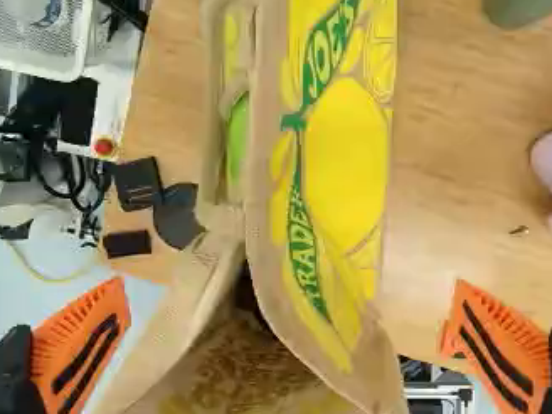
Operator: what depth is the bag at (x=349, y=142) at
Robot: 40.3 cm
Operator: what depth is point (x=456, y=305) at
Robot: 17.3 cm
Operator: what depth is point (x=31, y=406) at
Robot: 11.6 cm
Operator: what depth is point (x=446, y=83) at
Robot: 50.7 cm
